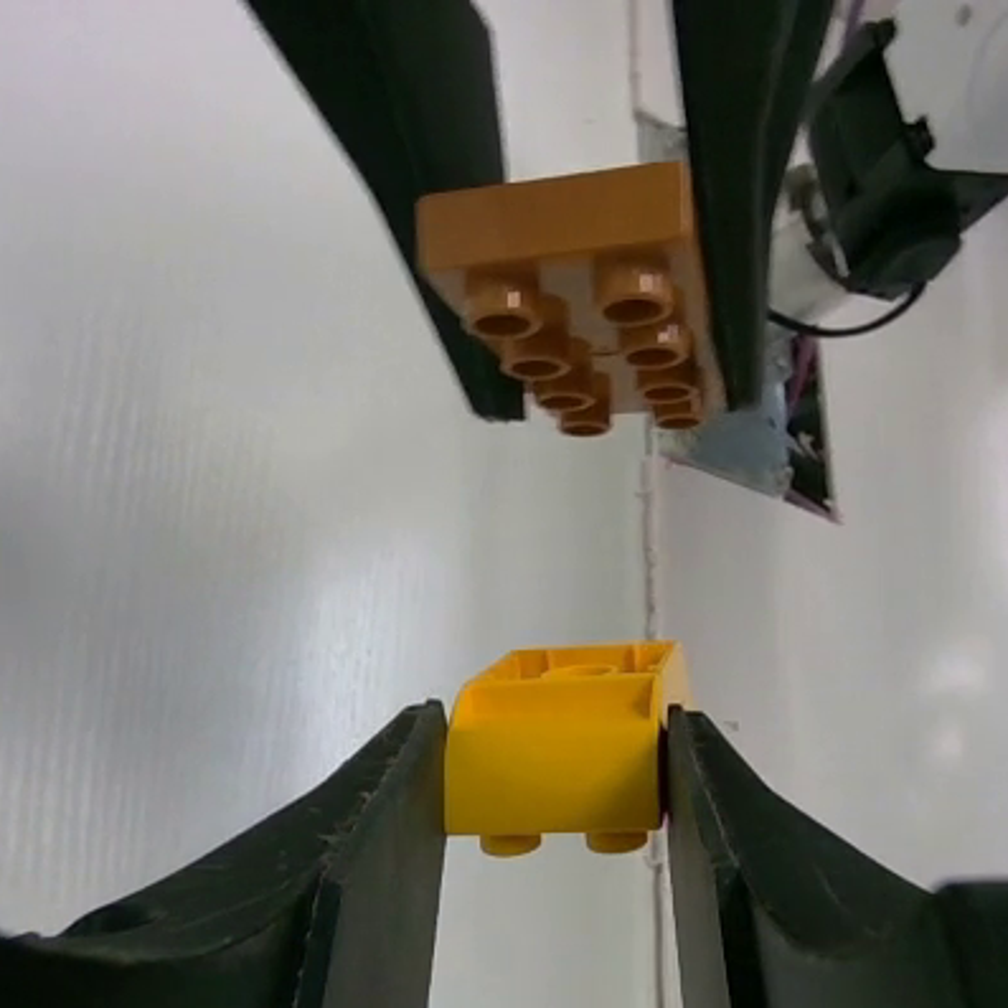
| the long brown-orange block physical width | 2.9 centimetres |
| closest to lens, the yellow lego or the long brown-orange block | the long brown-orange block |
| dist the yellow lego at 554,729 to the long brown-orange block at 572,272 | 6.1 centimetres |
